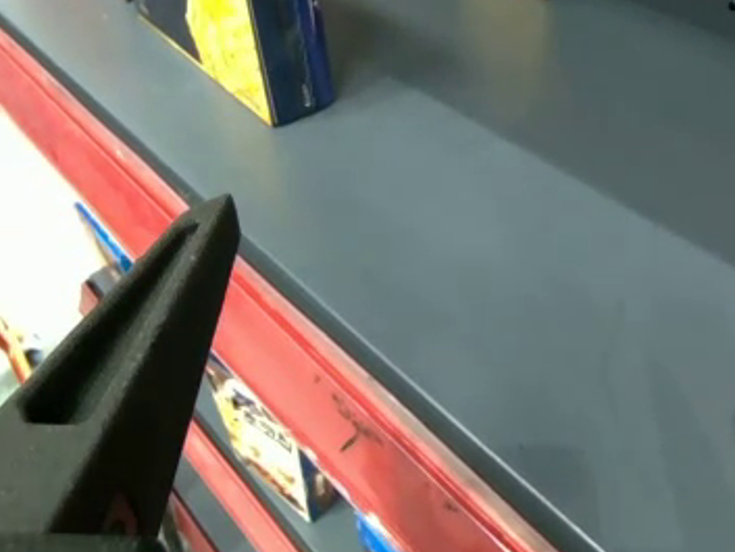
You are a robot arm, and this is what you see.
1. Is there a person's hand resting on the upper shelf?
No, there's no hand on the shelf.
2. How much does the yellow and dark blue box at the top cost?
The photo can't tell.
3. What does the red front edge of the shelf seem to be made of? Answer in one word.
Metal
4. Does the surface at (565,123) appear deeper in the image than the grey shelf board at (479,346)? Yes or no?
Yes.
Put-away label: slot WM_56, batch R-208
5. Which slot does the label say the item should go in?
Slot WM_56
